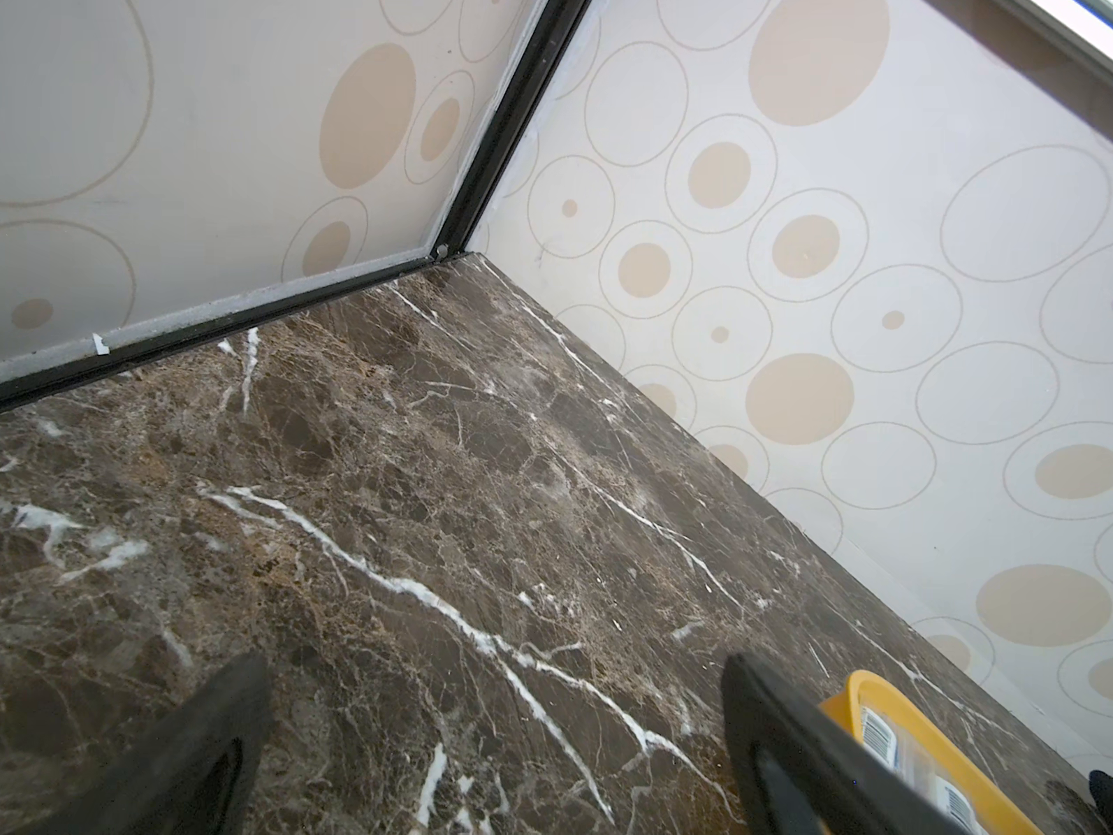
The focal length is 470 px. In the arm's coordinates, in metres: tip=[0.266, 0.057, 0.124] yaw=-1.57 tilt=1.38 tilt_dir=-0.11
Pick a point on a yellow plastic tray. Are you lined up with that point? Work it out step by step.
Yellow plastic tray: at (867, 690)
Where the gripper would land if lowered straight down: (310, 820)
Offset right in the picture ≈ 0.295 m
Offset up in the picture ≈ 0.077 m
Picture right, in the arm's axes = (cos(yaw), sin(yaw)) = (cos(-1.57), sin(-1.57)) = (0.001, -1.000)
Picture up, in the arm's axes = (-sin(yaw), cos(yaw)) = (1.000, 0.001)
Move = offset right · picture right + offset up · picture up = 0.295 · (0.001, -1.000) + 0.077 · (1.000, 0.001) = (0.077, -0.295) m
Goal = tip + move = (0.266, 0.057) + (0.077, -0.295) = (0.343, -0.238) m
Distance to move = √(0.077² + (-0.295)²) = 0.305 m
Lined up (within 0.02 m)? 0.305 ≥ 0.02, so no
